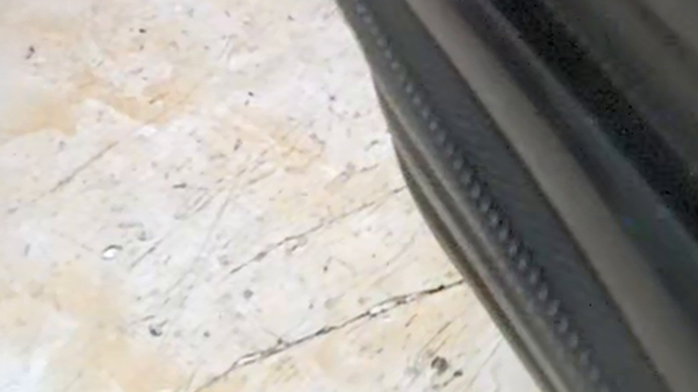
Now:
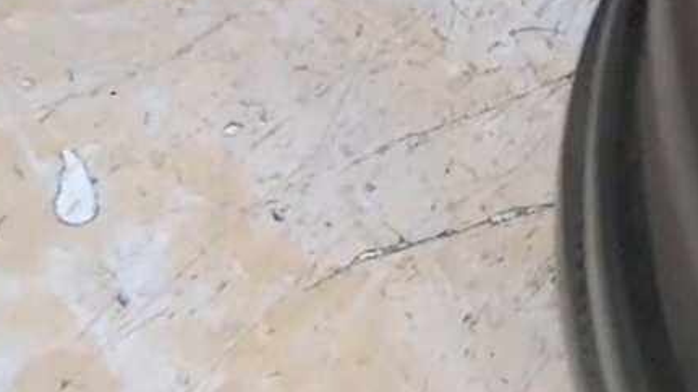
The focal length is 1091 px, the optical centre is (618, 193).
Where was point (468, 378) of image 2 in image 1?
out of view
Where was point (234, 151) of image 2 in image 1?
[112, 273]
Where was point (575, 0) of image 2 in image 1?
hidden
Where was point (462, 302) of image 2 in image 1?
out of view
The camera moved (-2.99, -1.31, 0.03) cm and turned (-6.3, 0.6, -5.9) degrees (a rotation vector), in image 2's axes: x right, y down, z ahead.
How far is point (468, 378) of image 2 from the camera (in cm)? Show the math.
In image 1: out of view, so can't triangulate
Depth ≈ 22.0 cm
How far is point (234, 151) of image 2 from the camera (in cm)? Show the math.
In image 1: (112, 273)
Lens distortion: small
With the camera's turn undone = (112, 273) rotated by (6.3, -0.6, 5.9) degrees = (98, 100)
Disparity in x = 98 − 234 = -136 px
Pixels from centre = 98 − 618 = -520 px
Depth = (focal length × move right − pixels from centre × move ahead) / disparity = (1091 × (-2.99) − (-520) × 0.03) / (-136) = (-3262.09 − (-15.6)) / (-136) = -3246.49 / (-136) = 23.9 cm
